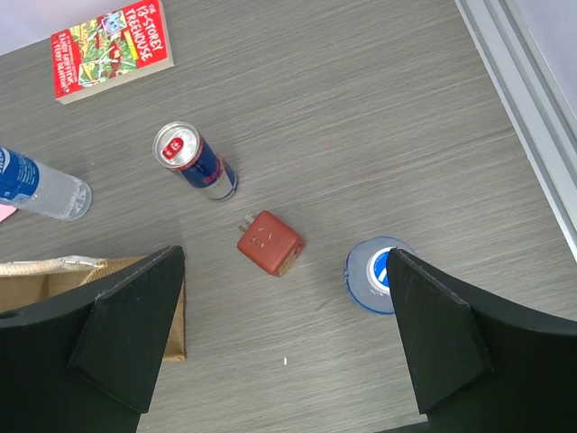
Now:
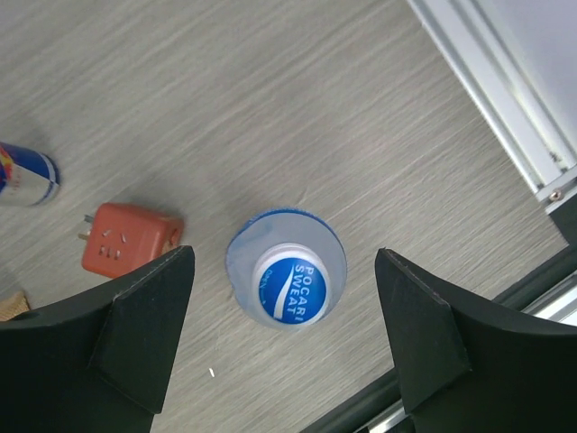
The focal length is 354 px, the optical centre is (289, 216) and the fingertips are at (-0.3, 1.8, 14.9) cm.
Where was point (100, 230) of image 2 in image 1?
[257, 226]
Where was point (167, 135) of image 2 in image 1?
[315, 182]
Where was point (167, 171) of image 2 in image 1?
[306, 205]
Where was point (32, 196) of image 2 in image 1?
[218, 193]
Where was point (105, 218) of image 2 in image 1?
[262, 219]
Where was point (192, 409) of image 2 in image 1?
[261, 384]
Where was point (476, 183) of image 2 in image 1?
[546, 290]
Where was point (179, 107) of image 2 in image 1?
[329, 166]
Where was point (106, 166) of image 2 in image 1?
[268, 190]
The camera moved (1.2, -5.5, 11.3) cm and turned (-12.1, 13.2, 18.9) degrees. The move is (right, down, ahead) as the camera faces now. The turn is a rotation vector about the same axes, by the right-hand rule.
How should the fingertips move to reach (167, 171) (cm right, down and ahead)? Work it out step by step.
Match in image 1: (306, 205)
Lens distortion: small
Without the rotation = (306, 205) rotated by (12.1, -13.2, -18.9) degrees = (207, 137)
Shift in x = 207 - 167 = 40 px
Pixels from centre = 207 - 289 = -82 px
Depth = (focal length * move right - pixels from centre * move ahead) / shift = (354 * 1.2 - (-82) * 11.3) / 40 = (424.8 - (-926.6)) / 40 = 1351.4 / 40 = 33.8 cm
Right of the camera ~ -11.8 cm
Down from the camera ~ -4.2 cm
From the fingertips = (right, down, depth) - fingertips = (-11.8, -4.2, 33.8) - (-0.3, 1.8, 14.9) = (-11.5, -6.0, 18.9) cm
Between the fingers? no
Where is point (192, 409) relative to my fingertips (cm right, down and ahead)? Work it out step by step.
Match in image 1: (261, 384)
Lens distortion: small
Without the rotation = (261, 384) rotated by (12.1, -13.2, -18.9) degrees = (225, 317)
Shift in y = 317 - 409 = -92 px
Pixels from centre = 317 - 216 = 101 px
Depth = (focal length * move down - pixels from centre * move ahead) / shift = (354 * (-5.5) - 101 * 11.3) / (-92) = (-1947 - 1141.3) / (-92) = -3088.3 / (-92) = 33.6 cm
Right of the camera ~ -9.3 cm
Down from the camera ~ 18.6 cm
From the fingertips = (right, down, depth) - fingertips = (-9.3, 18.6, 33.6) - (-0.3, 1.8, 14.9) = (-9.0, 16.8, 18.7) cm
Between the fingers? no
